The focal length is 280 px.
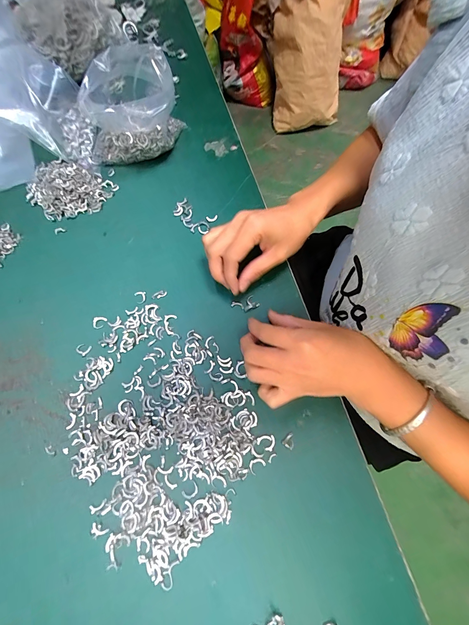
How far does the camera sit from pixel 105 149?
0.37 m

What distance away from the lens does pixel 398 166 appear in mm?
208

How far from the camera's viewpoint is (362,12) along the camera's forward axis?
129.7 cm

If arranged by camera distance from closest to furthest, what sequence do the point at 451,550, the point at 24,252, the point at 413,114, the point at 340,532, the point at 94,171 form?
the point at 413,114
the point at 340,532
the point at 24,252
the point at 94,171
the point at 451,550

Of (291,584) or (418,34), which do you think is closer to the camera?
(291,584)

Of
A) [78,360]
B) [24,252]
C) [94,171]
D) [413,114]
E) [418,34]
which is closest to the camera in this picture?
[413,114]

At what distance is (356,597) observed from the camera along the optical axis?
220 mm

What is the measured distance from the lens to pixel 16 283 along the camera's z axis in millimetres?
320

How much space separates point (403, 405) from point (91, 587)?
293 mm

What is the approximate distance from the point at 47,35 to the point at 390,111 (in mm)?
455

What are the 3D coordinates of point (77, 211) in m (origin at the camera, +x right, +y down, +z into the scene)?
(-0.198, -0.128, 0.351)

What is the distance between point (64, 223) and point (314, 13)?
1.45m

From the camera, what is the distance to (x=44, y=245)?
0.34 meters

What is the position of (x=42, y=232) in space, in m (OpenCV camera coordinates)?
(-0.239, -0.099, 0.345)

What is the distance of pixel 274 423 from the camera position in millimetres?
265

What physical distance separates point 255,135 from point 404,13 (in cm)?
97.3

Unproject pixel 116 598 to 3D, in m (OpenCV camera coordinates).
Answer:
(-0.093, 0.226, 0.218)

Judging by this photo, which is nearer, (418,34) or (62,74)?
(62,74)

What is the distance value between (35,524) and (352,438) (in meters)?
0.29

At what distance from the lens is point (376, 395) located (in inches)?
9.34

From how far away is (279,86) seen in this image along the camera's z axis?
1351mm

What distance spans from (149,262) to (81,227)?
0.10 meters

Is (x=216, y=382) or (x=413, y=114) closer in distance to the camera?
(x=413, y=114)
